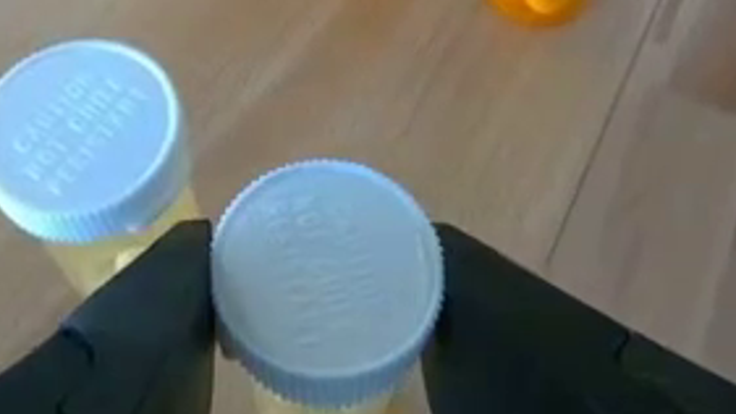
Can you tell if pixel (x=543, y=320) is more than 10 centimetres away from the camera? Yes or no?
No
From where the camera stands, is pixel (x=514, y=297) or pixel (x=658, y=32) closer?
Pixel (x=514, y=297)
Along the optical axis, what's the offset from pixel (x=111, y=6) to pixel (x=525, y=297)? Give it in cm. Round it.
-10 centimetres
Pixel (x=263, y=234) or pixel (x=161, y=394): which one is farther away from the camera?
Pixel (x=263, y=234)
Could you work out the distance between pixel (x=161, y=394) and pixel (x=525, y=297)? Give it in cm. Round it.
4 centimetres
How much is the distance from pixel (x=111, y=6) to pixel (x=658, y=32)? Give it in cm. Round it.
26 centimetres
